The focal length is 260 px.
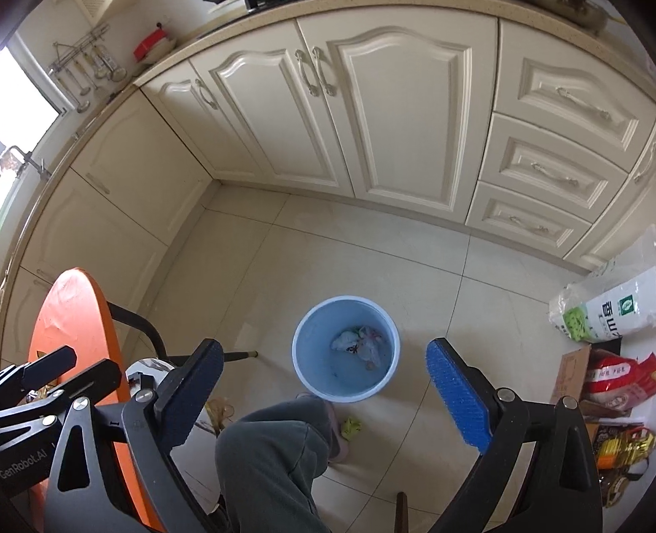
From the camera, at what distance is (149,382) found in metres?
0.39

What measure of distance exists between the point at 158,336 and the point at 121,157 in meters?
0.77

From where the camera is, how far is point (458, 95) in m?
0.39

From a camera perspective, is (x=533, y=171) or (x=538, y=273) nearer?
(x=533, y=171)

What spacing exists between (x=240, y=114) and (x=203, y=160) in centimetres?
48.0

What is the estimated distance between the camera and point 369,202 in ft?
3.05

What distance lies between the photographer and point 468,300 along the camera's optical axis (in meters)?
0.74

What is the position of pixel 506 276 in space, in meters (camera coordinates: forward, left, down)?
(0.729, -0.604, 0.033)

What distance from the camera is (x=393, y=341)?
56.3 centimetres

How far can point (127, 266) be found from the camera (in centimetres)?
88.6

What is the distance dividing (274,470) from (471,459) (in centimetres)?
62.8

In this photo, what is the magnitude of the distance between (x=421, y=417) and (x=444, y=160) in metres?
0.71

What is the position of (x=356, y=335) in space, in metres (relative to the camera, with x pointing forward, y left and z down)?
(0.747, -0.083, 0.204)

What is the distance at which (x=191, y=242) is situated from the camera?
1.15 meters

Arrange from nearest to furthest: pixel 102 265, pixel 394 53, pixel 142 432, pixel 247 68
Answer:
pixel 142 432, pixel 394 53, pixel 247 68, pixel 102 265

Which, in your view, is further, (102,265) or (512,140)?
(102,265)

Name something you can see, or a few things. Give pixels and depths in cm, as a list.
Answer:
- pale blue plastic bin (303, 348): 60.2 cm

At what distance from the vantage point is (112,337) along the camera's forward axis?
176 mm
